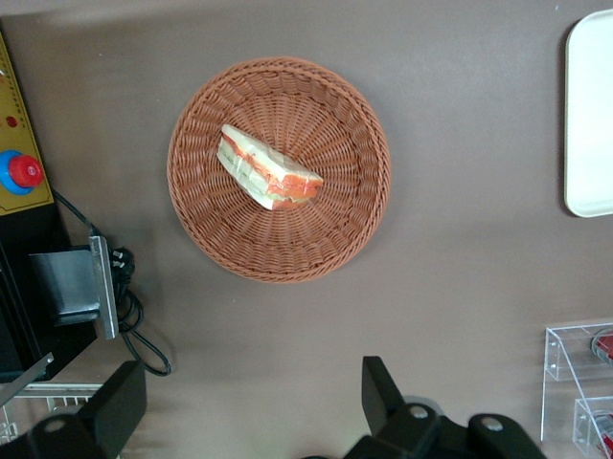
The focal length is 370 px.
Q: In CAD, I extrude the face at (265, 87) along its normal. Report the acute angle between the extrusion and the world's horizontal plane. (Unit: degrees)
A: 30
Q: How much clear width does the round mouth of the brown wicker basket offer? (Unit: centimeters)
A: 27.6
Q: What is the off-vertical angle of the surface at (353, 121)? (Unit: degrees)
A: 27
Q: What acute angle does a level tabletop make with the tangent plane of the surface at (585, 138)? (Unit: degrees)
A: 1
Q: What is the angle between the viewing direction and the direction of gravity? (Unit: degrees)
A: 15
